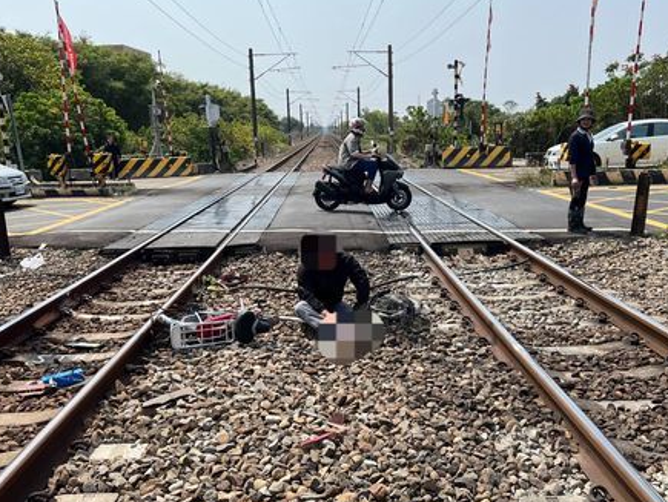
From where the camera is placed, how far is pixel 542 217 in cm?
1265

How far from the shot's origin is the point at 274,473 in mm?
3662

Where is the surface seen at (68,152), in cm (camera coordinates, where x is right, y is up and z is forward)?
(-770, 284, 2084)

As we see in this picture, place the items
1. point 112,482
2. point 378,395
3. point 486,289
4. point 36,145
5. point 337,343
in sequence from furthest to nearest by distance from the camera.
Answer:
point 36,145 → point 486,289 → point 337,343 → point 378,395 → point 112,482

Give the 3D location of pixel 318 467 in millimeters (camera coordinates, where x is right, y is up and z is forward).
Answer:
(-81, -1143, 3728)

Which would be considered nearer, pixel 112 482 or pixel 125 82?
pixel 112 482

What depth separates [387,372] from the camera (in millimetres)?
5091

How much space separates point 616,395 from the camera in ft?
15.1

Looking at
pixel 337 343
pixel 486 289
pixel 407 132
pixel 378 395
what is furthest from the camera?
pixel 407 132

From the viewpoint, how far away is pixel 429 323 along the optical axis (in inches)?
247

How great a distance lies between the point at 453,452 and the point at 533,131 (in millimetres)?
34478

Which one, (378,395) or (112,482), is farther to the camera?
(378,395)

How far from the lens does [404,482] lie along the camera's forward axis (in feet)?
11.5

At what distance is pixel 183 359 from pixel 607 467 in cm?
324

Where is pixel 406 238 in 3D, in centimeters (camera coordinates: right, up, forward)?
(107, 18, 1054)

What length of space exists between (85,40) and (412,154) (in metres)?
31.3

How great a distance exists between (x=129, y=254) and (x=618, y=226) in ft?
24.6

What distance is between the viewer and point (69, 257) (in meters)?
10.2

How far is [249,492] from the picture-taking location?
3.49 metres

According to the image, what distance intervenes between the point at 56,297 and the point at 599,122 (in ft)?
112

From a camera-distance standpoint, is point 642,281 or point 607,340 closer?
point 607,340

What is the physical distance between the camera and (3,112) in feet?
69.1

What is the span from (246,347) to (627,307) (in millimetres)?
3286
